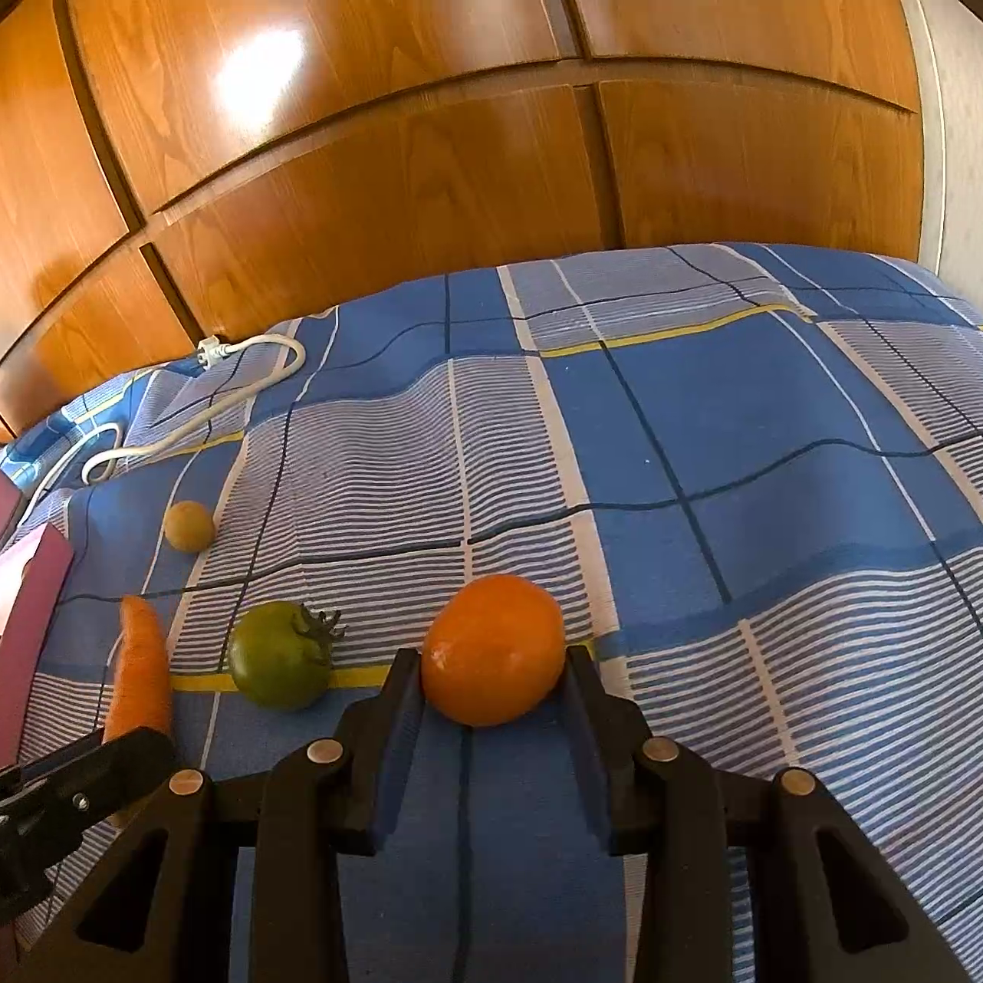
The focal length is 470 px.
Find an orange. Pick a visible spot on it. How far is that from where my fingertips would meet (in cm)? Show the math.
Where the fingertips would meet: pixel (492, 664), depth ≈ 12.9 cm
Orange: pixel (494, 649), depth ≈ 10.3 cm
Forward = object depth - fingertip depth = 10.3 - 12.9 = -2.6 cm
Right of the fingertips ≈ 0.0 cm
Down from the fingertips ≈ -1.1 cm
Distance = √(forward² + right² + down²) = √((-2.6)² + 0.0² + (-1.1)²) = 2.8 cm
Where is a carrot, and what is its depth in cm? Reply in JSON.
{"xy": [137, 675], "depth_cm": 12.4}
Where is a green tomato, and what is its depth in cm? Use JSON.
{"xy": [281, 665], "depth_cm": 11.8}
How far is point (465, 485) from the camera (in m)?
0.17
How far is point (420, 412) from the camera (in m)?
0.20
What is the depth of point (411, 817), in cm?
10.2
